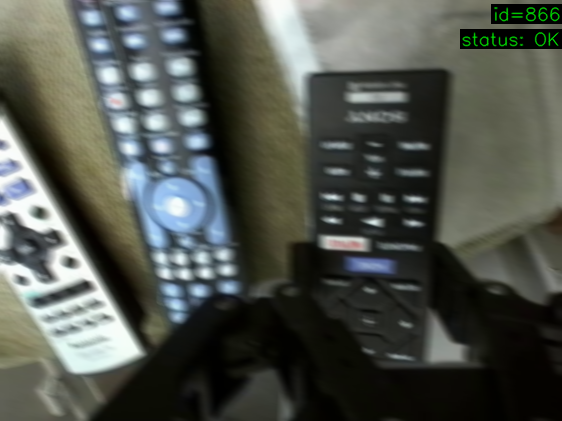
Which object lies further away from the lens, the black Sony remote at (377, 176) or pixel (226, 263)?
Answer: pixel (226, 263)
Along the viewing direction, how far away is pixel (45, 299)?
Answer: 22.1 cm
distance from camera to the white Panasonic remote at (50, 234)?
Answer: 20.7 cm
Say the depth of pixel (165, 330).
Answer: 25.2 cm
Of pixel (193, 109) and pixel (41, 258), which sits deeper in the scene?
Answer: pixel (41, 258)
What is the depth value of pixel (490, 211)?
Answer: 19.3 cm
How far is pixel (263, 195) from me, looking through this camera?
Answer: 20.3 cm
